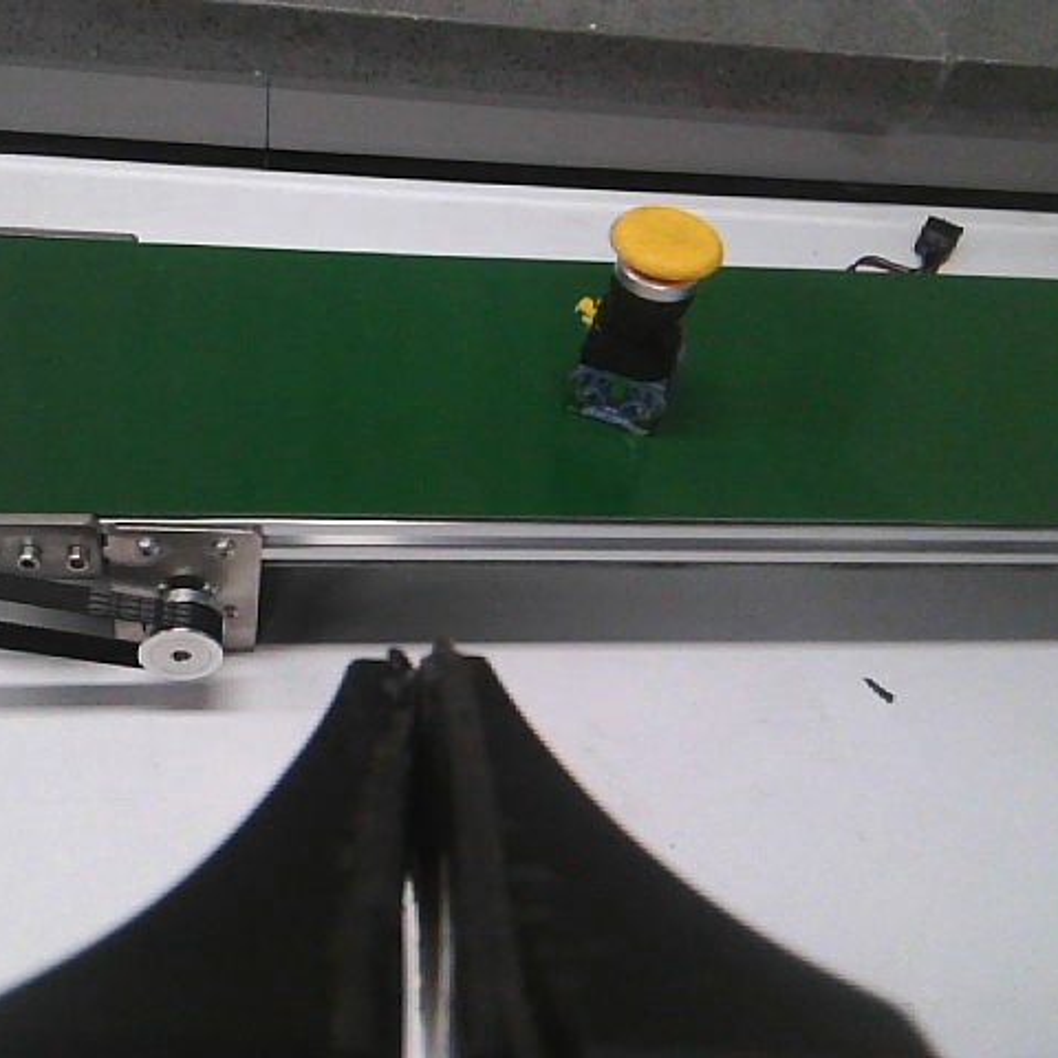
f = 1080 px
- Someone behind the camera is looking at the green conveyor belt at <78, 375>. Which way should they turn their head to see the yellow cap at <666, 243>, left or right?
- Right.
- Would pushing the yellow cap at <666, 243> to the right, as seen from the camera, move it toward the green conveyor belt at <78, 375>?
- No.
